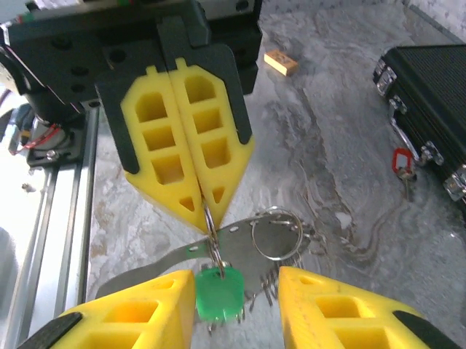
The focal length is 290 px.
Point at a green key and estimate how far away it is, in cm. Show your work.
Position in the image: (219, 296)
Edges: (219, 273), (221, 320)
Apparent size = √((221 - 219)² + (320 - 273)²) = 47 px
Actual size ≈ 1.7 cm
Depth = focal length · actual size / apparent size = 290 · 1.7 / 47 = 10.5 cm
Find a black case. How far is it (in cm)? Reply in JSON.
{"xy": [421, 79], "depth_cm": 39.2}
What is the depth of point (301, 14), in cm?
65.2
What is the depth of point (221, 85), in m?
0.11
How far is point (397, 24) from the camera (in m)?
0.63
